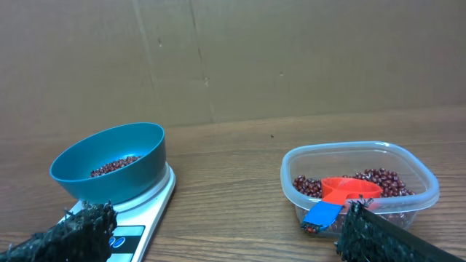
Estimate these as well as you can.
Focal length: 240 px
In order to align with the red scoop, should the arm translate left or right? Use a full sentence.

The side of the gripper that the red scoop is on is the right.

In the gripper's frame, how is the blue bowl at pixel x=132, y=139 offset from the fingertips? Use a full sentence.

Measured from the fingertips in gripper coordinates, the blue bowl at pixel x=132, y=139 lies 188 mm to the left, 128 mm down and 321 mm forward.

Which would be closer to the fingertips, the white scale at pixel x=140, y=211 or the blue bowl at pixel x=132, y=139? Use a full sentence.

In the comparison of the white scale and the blue bowl, the gripper's nearest is the white scale.

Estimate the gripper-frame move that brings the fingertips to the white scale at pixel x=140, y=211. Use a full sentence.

The hand-frame displacement from the fingertips to the white scale at pixel x=140, y=211 is 133 mm to the left, 179 mm down and 189 mm forward.

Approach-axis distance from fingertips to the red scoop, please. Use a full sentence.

The along-axis distance from the fingertips to the red scoop works out to 151 mm.

